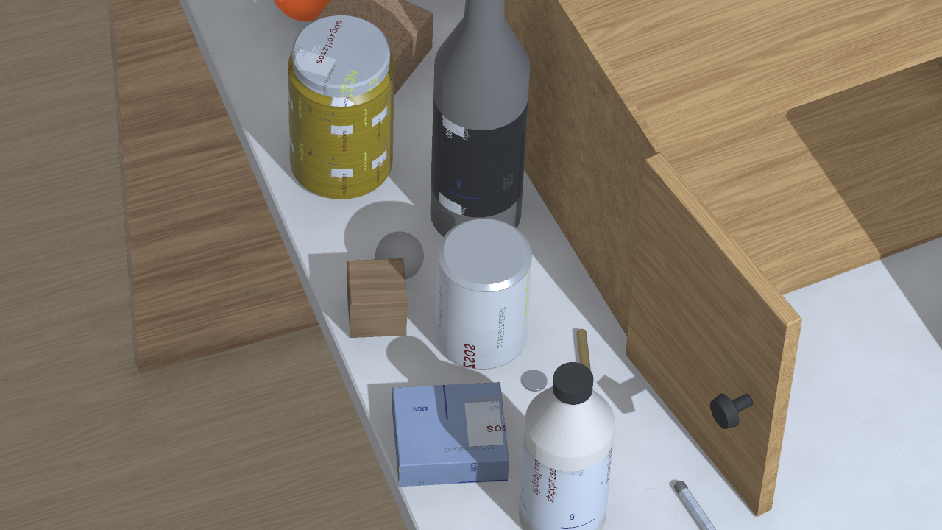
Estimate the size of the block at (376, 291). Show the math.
Real size ≈ 6.1 cm
Edge pixels: (375, 260), (378, 336)
Size in pixels = √((378 − 375)² + (336 − 260)²) = 76 px
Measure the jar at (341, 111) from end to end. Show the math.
Real size ≈ 15.9 cm
Edge pixels: (341, 15), (341, 199)
Size in pixels = 199 − 15 = 184 px
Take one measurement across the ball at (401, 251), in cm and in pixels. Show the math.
Real size ≈ 3.8 cm
Edge pixels: (381, 239), (421, 264)
Size in pixels = √((421 − 381)² + (264 − 239)²) = 47 px
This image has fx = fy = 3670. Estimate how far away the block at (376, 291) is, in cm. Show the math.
Depth = focal length × real size / size in pixels = 3670 × 6.1 / 76 = 294.6 cm
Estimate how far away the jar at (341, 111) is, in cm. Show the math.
Depth = focal length × real size / size in pixels = 3670 × 15.9 / 184 = 317.1 cm
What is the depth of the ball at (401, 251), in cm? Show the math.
Depth = focal length × real size / size in pixels = 3670 × 3.8 / 47 = 296.7 cm
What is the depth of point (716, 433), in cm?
287.3
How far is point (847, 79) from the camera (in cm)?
282.9
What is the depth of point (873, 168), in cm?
309.1
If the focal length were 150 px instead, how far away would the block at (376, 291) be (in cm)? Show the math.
Depth = focal length × real size / size in pixels = 150 × 6.1 / 76 = 12.0 cm
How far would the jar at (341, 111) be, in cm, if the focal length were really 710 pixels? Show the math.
Depth = focal length × real size / size in pixels = 710 × 15.9 / 184 = 61.4 cm
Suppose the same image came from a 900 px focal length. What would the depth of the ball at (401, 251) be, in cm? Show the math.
Depth = focal length × real size / size in pixels = 900 × 3.8 / 47 = 72.8 cm
